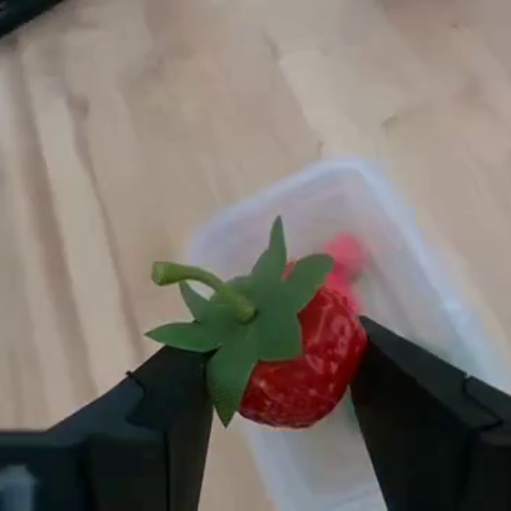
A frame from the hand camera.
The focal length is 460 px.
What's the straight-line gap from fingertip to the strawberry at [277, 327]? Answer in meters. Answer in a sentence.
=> The distance separating the strawberry at [277, 327] from the fingertips is 0.027 meters.
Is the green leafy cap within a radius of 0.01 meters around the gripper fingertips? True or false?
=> False.
